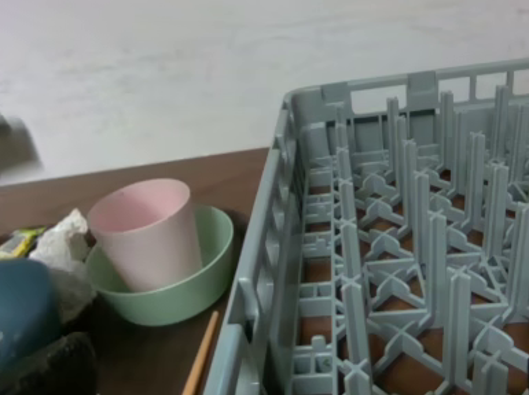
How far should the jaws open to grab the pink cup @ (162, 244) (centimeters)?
6.5 cm

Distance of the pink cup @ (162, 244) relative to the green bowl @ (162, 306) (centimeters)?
4.5 cm

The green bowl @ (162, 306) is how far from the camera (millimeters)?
316 mm

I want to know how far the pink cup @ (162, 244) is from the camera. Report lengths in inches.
12.2 in

